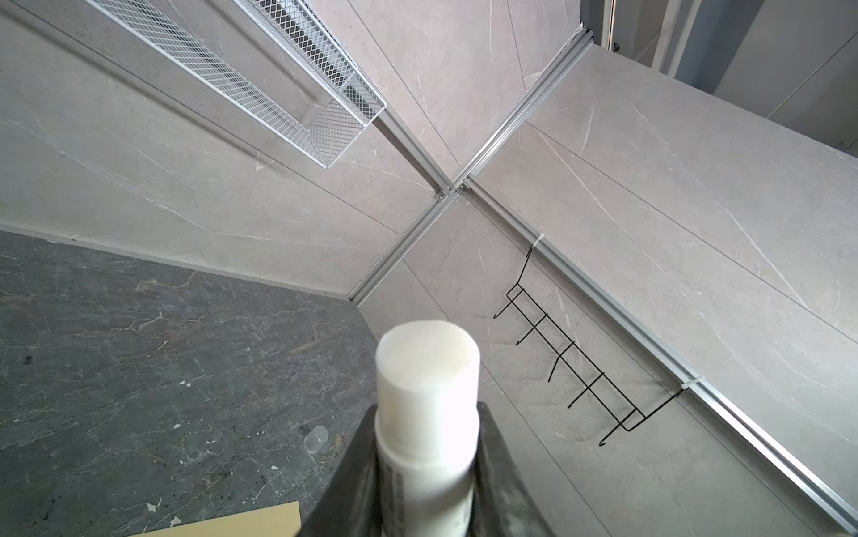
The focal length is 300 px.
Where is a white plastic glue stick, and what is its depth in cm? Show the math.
Position in the image: (427, 355)
Edge pixels: (375, 428), (478, 429)
Apparent size = √((478 - 375)² + (429 - 428)²) = 103 px
True size ≈ 2.3 cm
Distance = focal length × true size / apparent size = 300 × 2.3 / 103 = 6.7 cm
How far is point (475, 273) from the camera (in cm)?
79.8
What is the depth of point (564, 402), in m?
0.638
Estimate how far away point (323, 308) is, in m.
0.734
